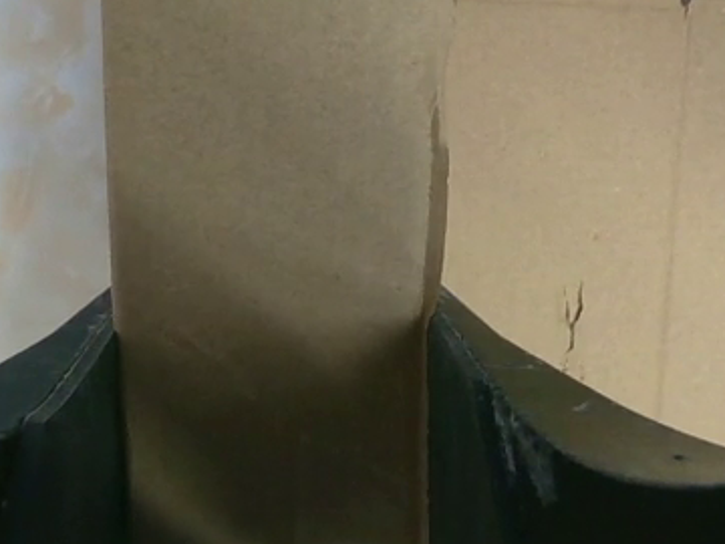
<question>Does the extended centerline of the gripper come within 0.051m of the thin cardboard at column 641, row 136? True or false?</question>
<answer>False.</answer>
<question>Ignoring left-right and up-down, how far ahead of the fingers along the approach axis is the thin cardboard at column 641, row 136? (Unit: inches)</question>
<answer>2.6</answer>
